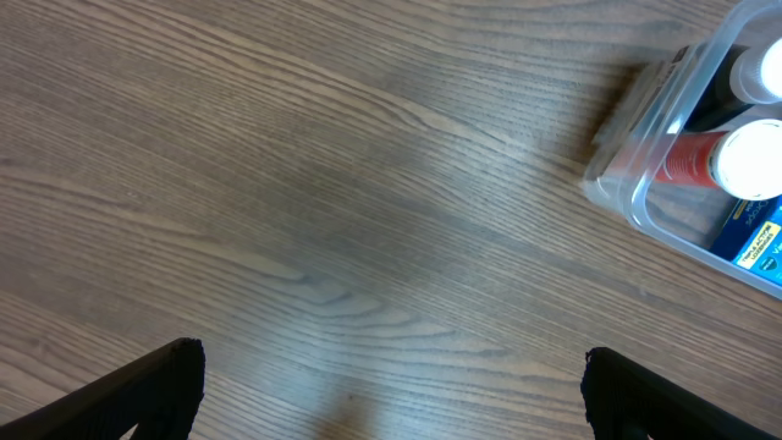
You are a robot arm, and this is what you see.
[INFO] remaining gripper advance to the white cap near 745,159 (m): 0.097
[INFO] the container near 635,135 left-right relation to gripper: right
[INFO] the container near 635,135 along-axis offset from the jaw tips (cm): 19.1
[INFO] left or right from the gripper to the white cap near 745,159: right
